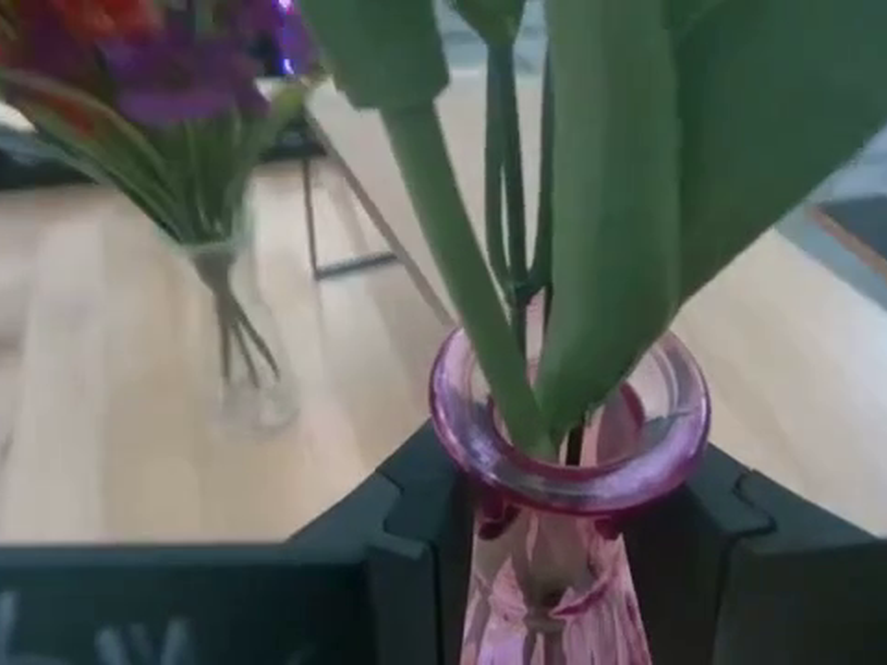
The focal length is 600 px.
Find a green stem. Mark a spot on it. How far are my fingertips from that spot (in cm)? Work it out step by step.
Where the fingertips would meet: pixel (533, 430), depth ≈ 10.9 cm
Green stem: pixel (411, 122), depth ≈ 6.2 cm
Forward = object depth − fingertip depth = 6.2 − 10.9 = -4.7 cm
Right of the fingertips ≈ -1.7 cm
Down from the fingertips ≈ -4.0 cm
Distance = √(forward² + right² + down²) = √((-4.7)² + (-1.7)² + (-4.0)²) = 6.4 cm
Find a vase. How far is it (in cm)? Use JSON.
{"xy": [246, 377], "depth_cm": 39.5}
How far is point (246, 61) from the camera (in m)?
0.202
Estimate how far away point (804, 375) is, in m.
0.464
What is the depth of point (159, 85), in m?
0.194
